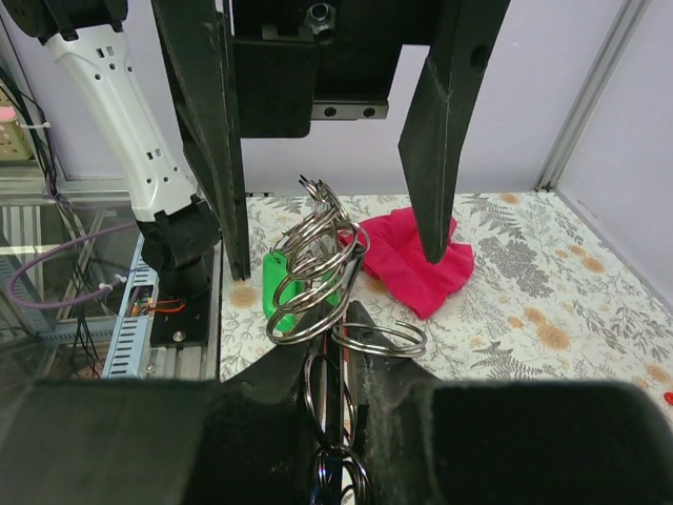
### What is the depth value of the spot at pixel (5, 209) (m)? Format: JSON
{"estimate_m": 0.704}

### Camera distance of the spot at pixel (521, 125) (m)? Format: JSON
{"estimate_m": 0.855}

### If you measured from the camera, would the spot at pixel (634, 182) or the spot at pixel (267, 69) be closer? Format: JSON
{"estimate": "spot at pixel (267, 69)"}

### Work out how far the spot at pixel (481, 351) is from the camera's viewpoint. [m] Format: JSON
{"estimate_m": 0.560}

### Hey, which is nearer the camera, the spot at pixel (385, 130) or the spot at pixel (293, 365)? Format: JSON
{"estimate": "spot at pixel (293, 365)"}

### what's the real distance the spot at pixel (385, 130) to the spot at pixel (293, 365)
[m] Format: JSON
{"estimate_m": 0.776}

